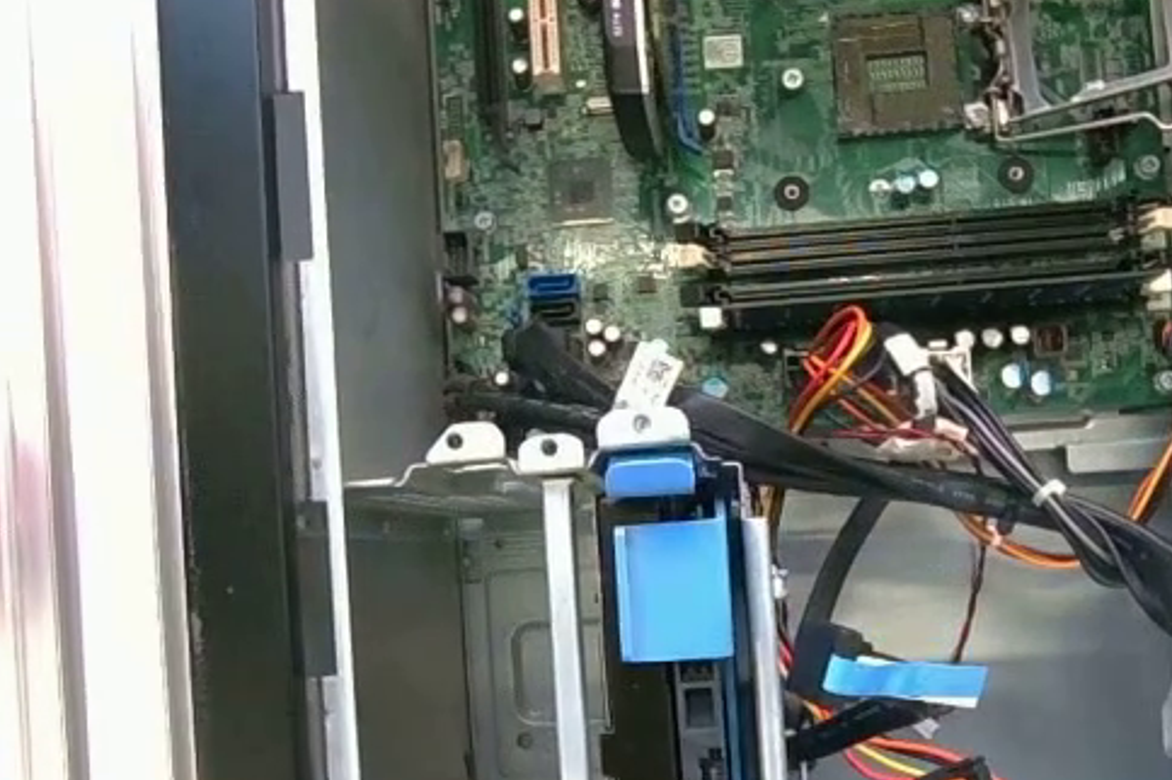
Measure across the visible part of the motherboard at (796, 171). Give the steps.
Real span ≈ 24.4 cm
Edge pixels: (439, 171), (1170, 171)
Span in the image = 1170 - 439 = 731 px
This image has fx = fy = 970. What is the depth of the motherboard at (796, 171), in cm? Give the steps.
Depth = focal length × real span / span in the image = 970 × 24.4 / 731 = 32.4 cm
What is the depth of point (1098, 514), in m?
0.260
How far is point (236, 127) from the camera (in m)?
0.171
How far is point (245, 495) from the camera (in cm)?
16.9
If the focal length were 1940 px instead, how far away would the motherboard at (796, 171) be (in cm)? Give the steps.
Depth = focal length × real span / span in the image = 1940 × 24.4 / 731 = 64.8 cm
